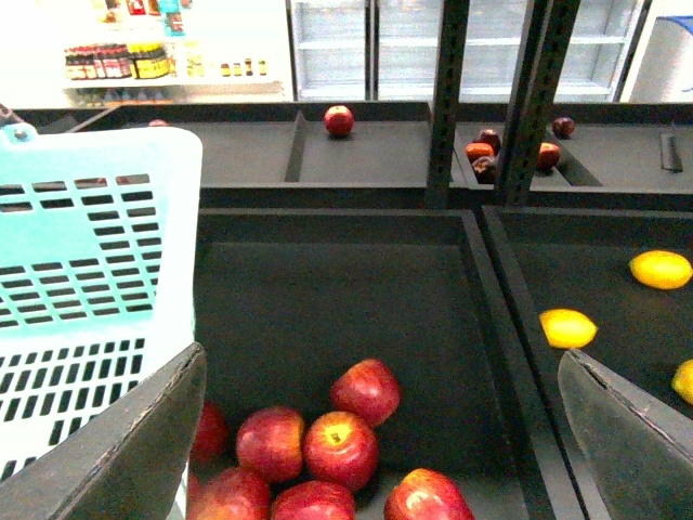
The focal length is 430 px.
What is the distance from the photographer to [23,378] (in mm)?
406

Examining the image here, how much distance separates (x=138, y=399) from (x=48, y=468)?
1.7cm

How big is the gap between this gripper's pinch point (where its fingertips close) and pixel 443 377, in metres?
0.526

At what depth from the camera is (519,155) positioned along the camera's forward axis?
82.1 centimetres

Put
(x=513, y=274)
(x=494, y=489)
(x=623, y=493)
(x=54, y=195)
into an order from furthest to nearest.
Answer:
1. (x=513, y=274)
2. (x=494, y=489)
3. (x=54, y=195)
4. (x=623, y=493)

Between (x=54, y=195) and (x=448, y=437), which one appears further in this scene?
(x=448, y=437)

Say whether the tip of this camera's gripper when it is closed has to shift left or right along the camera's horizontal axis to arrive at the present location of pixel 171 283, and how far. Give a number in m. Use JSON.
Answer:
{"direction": "left", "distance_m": 0.114}

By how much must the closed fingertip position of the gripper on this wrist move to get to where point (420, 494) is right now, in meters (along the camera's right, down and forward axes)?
(0.061, 0.191, 0.298)

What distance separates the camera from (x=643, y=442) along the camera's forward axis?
0.075m

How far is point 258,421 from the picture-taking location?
0.474 metres

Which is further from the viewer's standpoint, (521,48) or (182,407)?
(521,48)

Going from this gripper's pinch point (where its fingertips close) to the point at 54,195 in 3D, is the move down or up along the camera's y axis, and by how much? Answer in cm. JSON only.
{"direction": "up", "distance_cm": 7.6}

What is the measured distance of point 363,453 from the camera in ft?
1.474

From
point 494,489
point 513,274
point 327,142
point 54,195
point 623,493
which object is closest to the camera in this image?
point 623,493

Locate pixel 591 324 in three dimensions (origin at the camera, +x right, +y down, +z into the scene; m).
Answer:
(0.359, 0.087, 0.627)

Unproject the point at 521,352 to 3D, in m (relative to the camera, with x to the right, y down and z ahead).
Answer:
(0.227, 0.114, 0.559)

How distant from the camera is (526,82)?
2.487 feet

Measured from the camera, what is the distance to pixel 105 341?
43.5 centimetres

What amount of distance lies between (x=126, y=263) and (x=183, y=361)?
0.338 meters

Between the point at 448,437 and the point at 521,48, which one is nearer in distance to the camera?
the point at 448,437

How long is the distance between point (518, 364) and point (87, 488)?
55.3 cm

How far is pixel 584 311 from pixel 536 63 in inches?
16.62

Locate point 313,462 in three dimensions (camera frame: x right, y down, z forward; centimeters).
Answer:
(-3.5, 20.5, 44.8)

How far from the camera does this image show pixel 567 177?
117.8 centimetres

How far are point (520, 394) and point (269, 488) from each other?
0.300m

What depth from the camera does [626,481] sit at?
0.079m
